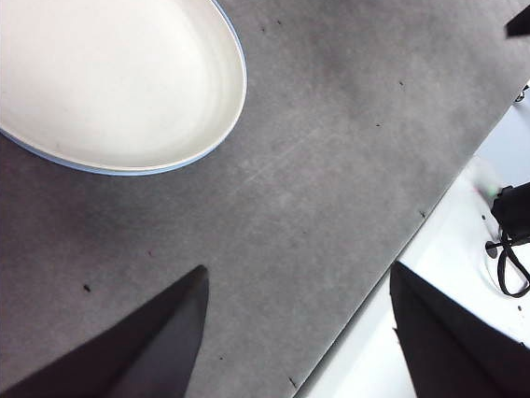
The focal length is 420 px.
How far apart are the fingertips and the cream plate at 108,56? About 260 millimeters.
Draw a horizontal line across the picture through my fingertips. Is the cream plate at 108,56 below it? No.
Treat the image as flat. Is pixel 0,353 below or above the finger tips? Below.
